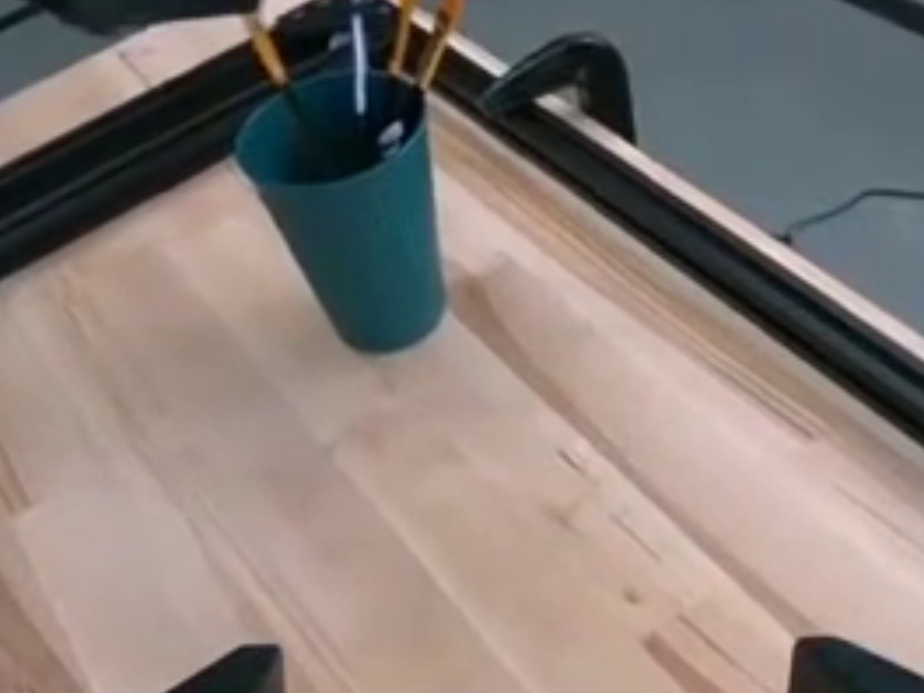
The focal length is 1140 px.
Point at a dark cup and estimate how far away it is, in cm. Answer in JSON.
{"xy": [344, 194], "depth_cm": 45.2}
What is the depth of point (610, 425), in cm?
48.1
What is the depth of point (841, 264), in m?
1.723
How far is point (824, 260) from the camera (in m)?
1.733
